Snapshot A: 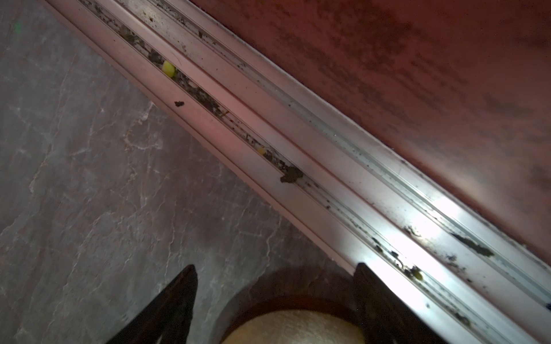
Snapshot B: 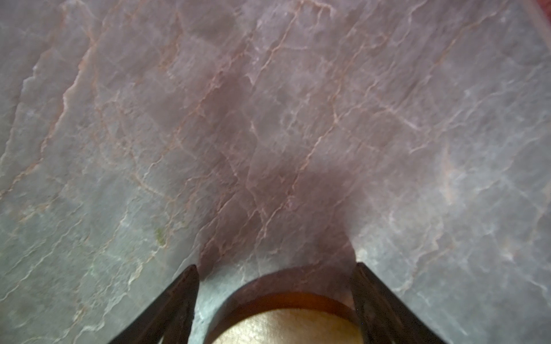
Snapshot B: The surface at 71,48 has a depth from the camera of 9.7 cm.
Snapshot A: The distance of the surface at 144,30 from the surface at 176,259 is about 16.3 cm.
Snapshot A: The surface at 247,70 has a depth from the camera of 15.4 cm.
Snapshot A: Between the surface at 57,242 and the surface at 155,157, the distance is 8.9 cm.
